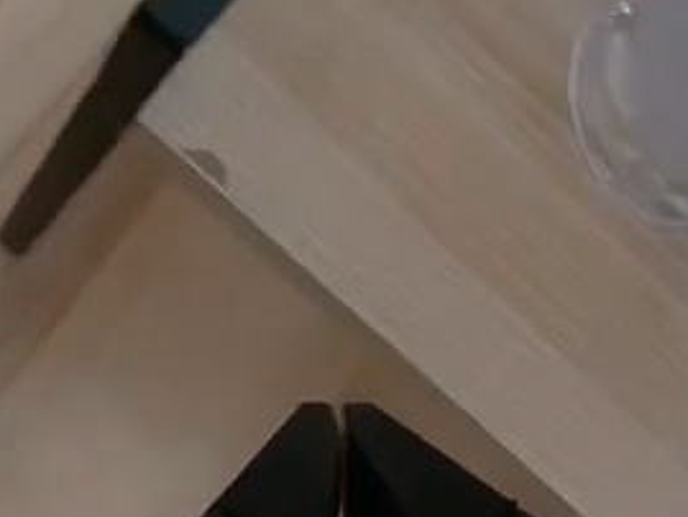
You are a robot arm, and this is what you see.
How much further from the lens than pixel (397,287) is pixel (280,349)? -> 14.4 centimeters
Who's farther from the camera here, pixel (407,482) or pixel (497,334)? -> pixel (497,334)
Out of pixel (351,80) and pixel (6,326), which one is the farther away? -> pixel (6,326)
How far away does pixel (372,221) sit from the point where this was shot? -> 19.7 centimeters
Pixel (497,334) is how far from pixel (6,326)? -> 17.7 centimeters
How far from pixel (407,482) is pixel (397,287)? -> 11.9 centimeters
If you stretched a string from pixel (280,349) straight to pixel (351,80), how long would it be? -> 16.5 centimeters
